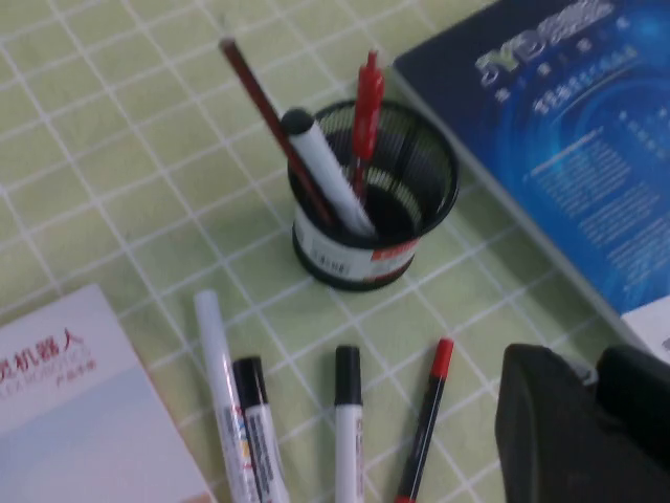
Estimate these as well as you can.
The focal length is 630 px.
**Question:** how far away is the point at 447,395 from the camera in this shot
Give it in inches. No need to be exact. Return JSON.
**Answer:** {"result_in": 15}

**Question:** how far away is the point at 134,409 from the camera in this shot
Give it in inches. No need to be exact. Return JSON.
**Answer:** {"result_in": 14}

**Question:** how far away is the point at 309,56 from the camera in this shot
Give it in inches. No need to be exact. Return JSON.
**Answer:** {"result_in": 19}

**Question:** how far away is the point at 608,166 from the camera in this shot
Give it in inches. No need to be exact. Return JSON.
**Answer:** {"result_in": 16}

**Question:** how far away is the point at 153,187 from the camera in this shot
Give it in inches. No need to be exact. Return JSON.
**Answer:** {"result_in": 17}

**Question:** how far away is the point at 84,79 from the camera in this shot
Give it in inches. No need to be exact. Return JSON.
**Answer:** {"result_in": 18}

